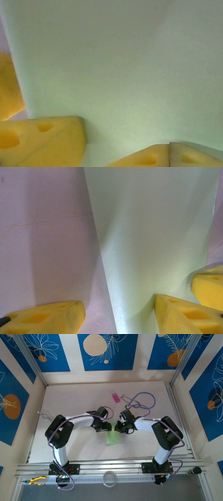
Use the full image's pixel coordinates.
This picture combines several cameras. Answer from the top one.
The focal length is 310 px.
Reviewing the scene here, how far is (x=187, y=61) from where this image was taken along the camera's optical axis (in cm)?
8.5

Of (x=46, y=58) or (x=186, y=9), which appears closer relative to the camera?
(x=186, y=9)

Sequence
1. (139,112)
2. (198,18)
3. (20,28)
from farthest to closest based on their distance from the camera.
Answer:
(20,28) → (139,112) → (198,18)

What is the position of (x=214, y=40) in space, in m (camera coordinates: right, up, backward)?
(0.027, 0.011, -0.077)

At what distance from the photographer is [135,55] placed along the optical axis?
0.096m

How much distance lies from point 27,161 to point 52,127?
19mm

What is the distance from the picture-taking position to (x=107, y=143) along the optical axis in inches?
4.59

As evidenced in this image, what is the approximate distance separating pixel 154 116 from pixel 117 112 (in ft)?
0.048

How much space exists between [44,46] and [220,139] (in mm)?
71

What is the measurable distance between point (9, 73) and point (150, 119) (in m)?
0.085

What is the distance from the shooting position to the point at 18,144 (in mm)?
96

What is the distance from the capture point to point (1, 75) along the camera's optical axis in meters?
0.157

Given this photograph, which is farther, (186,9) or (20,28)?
(20,28)

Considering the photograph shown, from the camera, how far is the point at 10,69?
0.519ft

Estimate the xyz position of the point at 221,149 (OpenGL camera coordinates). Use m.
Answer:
(0.032, -0.020, -0.090)

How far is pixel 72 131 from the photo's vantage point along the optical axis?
11.1 centimetres

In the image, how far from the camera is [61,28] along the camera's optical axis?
11.1 cm
